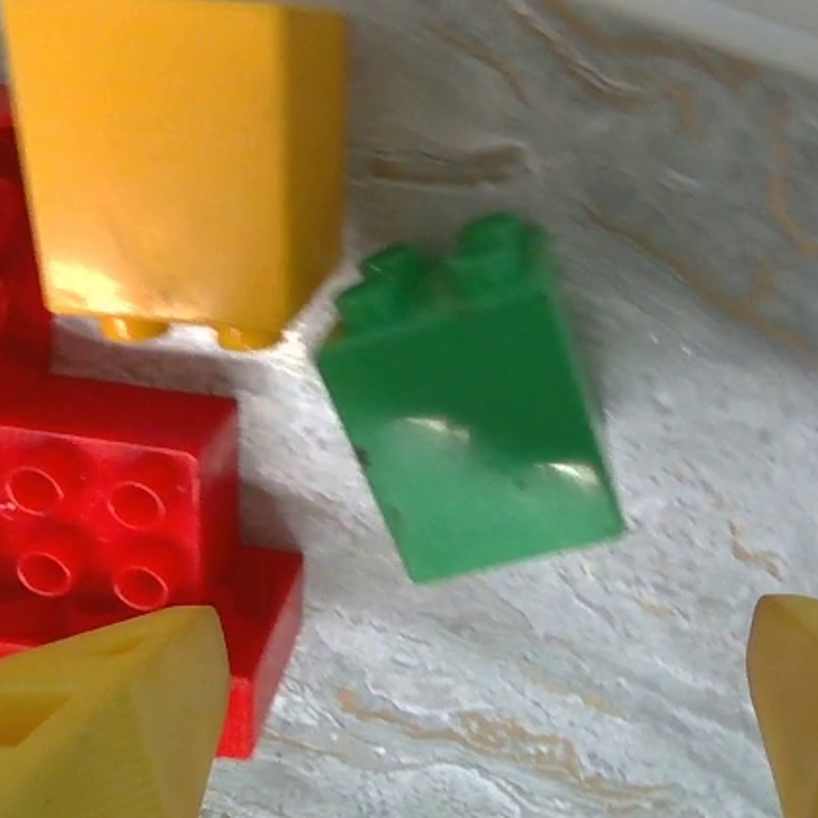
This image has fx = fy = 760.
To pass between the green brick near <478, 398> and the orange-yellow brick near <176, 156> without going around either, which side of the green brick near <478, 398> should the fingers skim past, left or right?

Left

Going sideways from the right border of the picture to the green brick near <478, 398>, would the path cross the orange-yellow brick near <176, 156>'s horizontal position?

No

